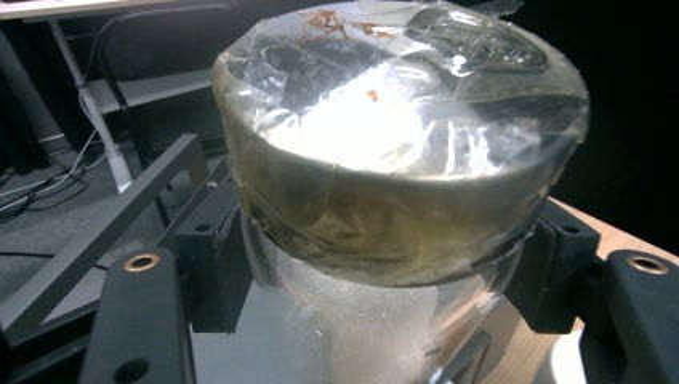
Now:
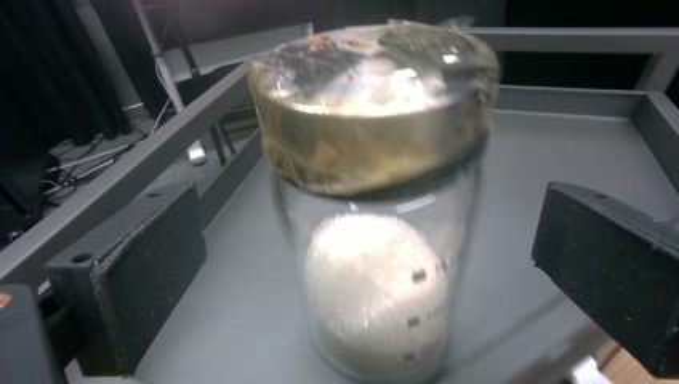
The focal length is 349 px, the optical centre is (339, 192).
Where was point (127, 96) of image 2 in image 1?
[44, 128]
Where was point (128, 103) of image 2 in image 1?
[46, 135]
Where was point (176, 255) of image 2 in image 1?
on the gripper
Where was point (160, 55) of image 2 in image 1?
[85, 86]
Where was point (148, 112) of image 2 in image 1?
[69, 144]
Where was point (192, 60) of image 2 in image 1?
[121, 94]
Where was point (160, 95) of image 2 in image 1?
[85, 126]
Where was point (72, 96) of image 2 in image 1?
out of view
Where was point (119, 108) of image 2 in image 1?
[34, 140]
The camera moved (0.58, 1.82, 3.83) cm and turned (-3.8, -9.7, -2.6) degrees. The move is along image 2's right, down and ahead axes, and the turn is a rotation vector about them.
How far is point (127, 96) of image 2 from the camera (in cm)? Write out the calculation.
Same point in image 1: (44, 128)
Lens distortion: small
With the camera's turn undone = (44, 128) rotated by (3.8, 9.7, 2.6) degrees = (133, 102)
Parallax in x = 133 − 127 = 6 px, too small to triangulate
Estimated depth ≈ 178.1 cm
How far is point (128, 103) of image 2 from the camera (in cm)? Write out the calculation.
Same point in image 1: (46, 135)
Lens distortion: small
With the camera's turn undone = (46, 135) rotated by (3.8, 9.7, 2.6) degrees = (135, 108)
Parallax in x = 135 − 128 = 7 px, too small to triangulate
Estimated depth ≈ 180.4 cm
